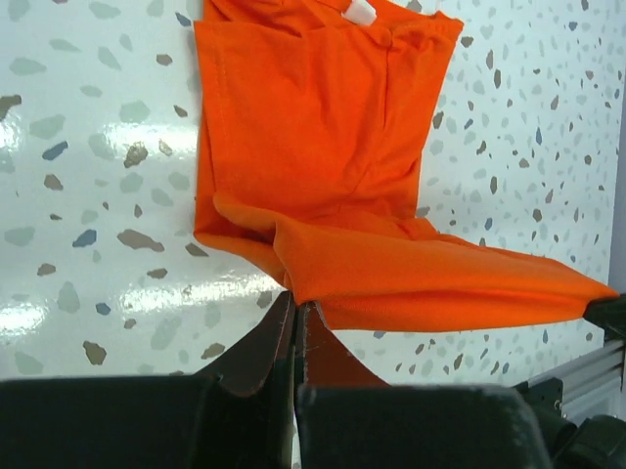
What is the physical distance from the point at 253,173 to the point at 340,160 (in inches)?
3.07

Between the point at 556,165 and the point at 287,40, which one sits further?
the point at 556,165

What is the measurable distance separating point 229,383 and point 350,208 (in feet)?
0.90

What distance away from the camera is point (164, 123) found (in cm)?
26.6

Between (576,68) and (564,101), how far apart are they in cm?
4.8

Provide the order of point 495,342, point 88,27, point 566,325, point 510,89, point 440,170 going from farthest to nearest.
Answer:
point 566,325
point 495,342
point 510,89
point 440,170
point 88,27

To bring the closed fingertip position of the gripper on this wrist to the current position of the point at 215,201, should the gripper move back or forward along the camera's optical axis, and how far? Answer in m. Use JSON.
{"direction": "forward", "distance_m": 0.116}

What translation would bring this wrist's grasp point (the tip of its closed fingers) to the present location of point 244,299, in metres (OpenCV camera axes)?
(-0.053, 0.026, 0.160)

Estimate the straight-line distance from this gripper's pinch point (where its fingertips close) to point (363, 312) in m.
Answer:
0.03

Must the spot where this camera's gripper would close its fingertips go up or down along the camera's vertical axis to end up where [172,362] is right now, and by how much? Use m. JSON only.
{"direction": "down", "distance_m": 0.070}

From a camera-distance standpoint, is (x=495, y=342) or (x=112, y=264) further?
(x=495, y=342)

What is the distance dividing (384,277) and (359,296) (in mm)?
14

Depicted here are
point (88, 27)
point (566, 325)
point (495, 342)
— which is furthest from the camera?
point (566, 325)

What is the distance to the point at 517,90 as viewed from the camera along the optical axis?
446 millimetres

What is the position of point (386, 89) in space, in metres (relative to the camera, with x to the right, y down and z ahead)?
(0.060, -0.131, 0.335)

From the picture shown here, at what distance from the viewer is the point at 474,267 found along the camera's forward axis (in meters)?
0.19

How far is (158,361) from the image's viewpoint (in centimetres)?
28.0

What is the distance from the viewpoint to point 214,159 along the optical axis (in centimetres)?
27.6

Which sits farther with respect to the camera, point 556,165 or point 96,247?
point 556,165

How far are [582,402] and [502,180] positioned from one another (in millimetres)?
401

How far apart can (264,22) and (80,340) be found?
0.26 metres

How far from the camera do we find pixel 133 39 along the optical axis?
0.822ft

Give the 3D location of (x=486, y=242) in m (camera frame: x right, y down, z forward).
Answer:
(0.197, 0.006, 0.447)

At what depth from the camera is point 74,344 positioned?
0.25 m

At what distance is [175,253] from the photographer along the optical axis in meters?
0.28

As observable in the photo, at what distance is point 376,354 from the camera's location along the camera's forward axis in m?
0.38

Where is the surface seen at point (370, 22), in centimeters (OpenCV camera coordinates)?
(4.3, -18.0, 31.6)
